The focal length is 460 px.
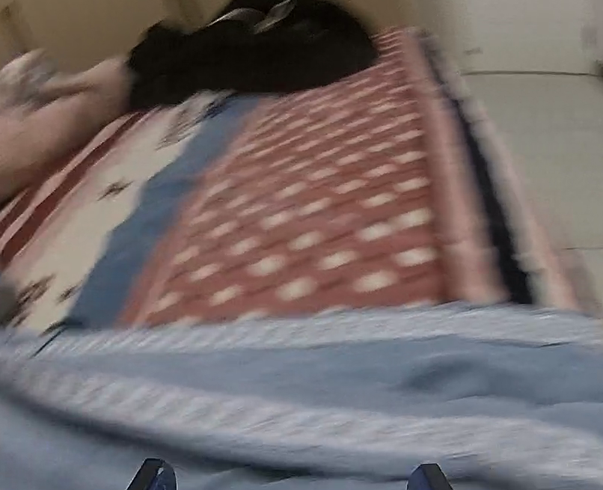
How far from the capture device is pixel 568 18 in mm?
1966

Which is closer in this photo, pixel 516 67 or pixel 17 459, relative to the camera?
pixel 17 459

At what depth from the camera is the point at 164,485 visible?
96mm

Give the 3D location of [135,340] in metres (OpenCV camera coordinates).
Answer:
(-0.123, 0.067, 0.319)

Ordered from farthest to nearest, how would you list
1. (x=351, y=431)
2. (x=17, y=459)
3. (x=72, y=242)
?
1. (x=72, y=242)
2. (x=17, y=459)
3. (x=351, y=431)

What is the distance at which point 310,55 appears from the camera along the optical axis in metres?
0.76

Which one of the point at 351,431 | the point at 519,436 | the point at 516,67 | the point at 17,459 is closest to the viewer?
the point at 519,436

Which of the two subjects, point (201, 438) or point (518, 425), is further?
point (201, 438)

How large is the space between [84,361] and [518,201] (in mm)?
379

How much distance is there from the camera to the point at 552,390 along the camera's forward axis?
0.675ft

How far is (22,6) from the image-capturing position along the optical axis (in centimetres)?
167.6

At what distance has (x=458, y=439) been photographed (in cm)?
16.6

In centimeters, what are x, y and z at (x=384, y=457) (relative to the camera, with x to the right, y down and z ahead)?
(3.5, 8.6, 17.3)

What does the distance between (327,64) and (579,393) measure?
681 mm

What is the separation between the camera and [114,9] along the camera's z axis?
170.4cm

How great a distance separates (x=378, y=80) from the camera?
70.8 cm

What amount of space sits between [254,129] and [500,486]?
59.3cm

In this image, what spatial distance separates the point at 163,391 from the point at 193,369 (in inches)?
1.42

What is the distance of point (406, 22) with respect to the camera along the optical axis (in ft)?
5.50

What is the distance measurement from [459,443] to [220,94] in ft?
2.73

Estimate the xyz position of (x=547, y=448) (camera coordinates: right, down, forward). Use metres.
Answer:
(0.095, 0.072, 0.145)

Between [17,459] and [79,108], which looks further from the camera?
[79,108]

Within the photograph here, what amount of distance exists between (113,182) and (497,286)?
1.868ft
